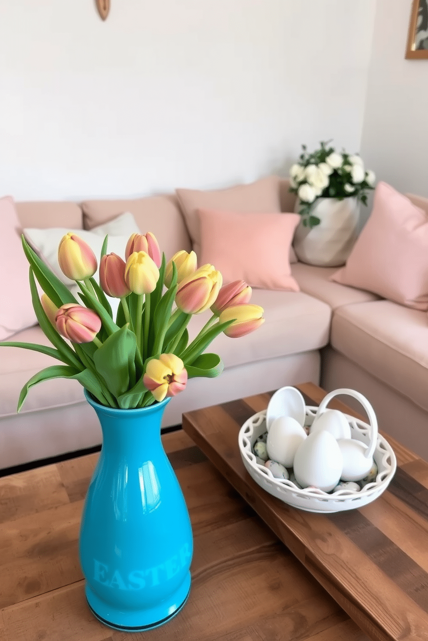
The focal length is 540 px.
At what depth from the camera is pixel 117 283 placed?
0.68 metres

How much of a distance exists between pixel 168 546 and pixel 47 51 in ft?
6.67

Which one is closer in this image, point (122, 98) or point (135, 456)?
point (135, 456)

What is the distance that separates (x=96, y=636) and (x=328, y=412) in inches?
22.8

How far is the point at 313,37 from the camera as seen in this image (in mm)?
2643

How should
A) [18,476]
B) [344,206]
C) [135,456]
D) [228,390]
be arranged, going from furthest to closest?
1. [344,206]
2. [228,390]
3. [18,476]
4. [135,456]

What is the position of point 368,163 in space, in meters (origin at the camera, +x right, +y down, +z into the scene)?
(0.84, -0.85, 2.96)

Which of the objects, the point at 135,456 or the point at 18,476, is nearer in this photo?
the point at 135,456

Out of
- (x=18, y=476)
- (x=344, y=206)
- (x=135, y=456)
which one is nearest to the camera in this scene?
(x=135, y=456)

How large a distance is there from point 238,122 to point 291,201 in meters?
0.46

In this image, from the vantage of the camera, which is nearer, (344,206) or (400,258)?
(400,258)

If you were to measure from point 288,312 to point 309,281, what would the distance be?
366 millimetres

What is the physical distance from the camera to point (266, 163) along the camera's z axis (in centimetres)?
278

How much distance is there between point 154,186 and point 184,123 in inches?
12.5

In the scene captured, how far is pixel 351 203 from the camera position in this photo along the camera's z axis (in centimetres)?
242

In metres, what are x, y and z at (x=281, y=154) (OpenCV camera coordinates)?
(0.35, -0.85, 2.80)

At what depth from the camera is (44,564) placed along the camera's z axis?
0.99 metres

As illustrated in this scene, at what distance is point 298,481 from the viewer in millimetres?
1032

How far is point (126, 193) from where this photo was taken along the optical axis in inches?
98.8

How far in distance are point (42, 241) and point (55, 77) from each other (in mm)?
764

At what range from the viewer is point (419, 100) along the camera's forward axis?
259 centimetres

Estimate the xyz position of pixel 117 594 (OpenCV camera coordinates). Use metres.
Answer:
(-0.15, 0.42, 0.83)

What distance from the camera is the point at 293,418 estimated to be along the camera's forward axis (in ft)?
3.97
